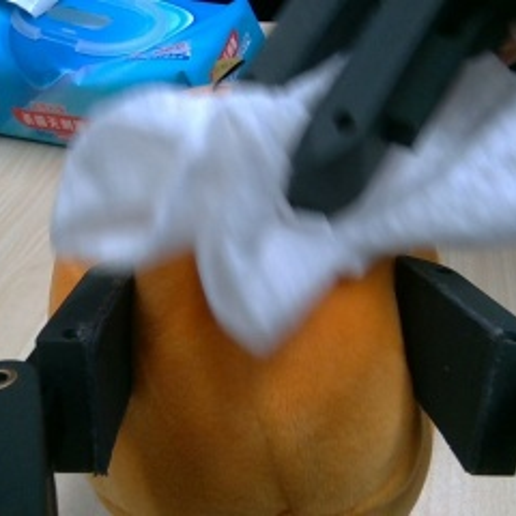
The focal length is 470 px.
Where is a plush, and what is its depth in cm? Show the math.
Position in the image: (287, 433)
Edges: (134, 384), (409, 384)
Size in pixels = 409 - 134 = 275 px
Real size: about 4.9 cm
Depth = focal length * real size / size in pixels = 470 * 4.9 / 275 = 8.4 cm
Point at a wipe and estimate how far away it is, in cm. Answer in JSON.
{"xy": [177, 175], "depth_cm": 6.3}
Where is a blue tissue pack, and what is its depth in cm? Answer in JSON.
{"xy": [26, 69], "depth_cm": 27.6}
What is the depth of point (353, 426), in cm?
7.7
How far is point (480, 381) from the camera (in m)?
0.070
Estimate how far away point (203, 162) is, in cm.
6.3
